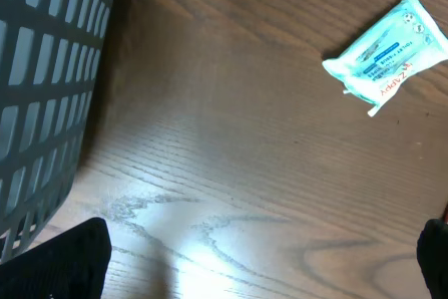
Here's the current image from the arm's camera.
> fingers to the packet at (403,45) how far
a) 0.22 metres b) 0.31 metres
b) 0.31 metres
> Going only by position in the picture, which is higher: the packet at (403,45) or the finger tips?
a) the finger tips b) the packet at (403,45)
b) the packet at (403,45)
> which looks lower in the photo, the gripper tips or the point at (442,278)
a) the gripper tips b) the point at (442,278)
b) the point at (442,278)
